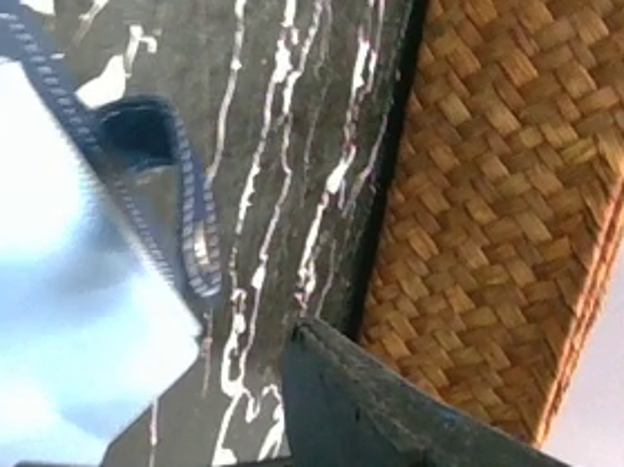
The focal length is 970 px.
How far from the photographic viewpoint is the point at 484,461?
0.093 metres

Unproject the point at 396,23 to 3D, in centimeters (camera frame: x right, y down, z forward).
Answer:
(2.8, -7.4, 35.0)

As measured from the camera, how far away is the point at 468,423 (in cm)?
10.6

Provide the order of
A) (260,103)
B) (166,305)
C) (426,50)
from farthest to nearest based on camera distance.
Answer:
1. (426,50)
2. (260,103)
3. (166,305)

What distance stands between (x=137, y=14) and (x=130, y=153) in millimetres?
28

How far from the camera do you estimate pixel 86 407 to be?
0.634 ft

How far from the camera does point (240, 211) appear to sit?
26.8 centimetres

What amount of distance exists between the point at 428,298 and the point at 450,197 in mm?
43

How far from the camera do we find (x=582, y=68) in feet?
1.134

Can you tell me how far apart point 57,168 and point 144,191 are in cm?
3.9

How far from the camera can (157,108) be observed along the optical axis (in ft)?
0.630

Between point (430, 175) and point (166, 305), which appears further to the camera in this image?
point (430, 175)

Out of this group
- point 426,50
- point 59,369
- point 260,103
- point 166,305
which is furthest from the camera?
point 426,50

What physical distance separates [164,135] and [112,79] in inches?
0.61

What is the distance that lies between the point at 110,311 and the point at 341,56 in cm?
14.3

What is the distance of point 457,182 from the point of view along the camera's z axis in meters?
0.373

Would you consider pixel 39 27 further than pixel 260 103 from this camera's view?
No

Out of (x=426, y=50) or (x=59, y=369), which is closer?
(x=59, y=369)

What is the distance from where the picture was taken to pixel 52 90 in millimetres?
168

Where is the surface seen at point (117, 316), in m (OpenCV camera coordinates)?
(-0.039, 0.017, 0.192)

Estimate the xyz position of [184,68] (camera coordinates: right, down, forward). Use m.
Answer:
(-0.029, -0.037, 0.215)

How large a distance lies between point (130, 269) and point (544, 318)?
22.2 cm

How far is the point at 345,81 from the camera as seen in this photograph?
12.52 inches
